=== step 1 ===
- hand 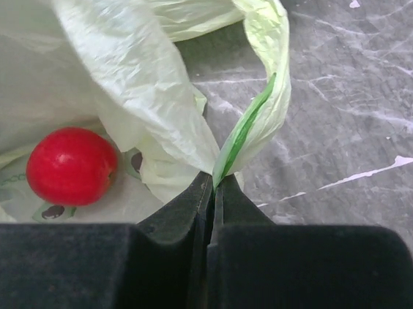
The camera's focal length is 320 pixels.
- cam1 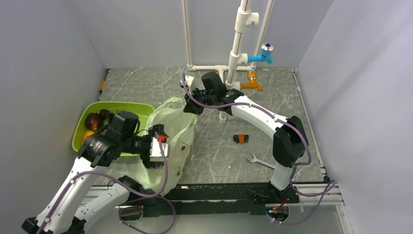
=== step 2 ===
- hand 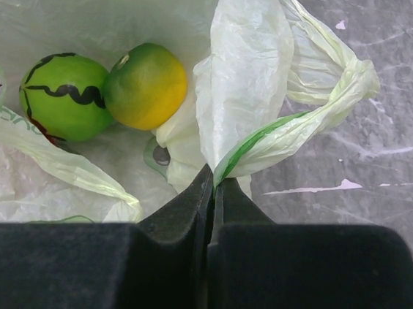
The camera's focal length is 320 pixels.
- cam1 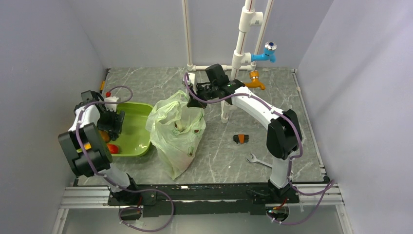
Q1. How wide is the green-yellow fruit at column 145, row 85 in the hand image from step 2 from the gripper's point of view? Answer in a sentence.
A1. A grasp on the green-yellow fruit at column 145, row 85 in the hand image from step 2 requires a jaw opening of about 2.8 in.

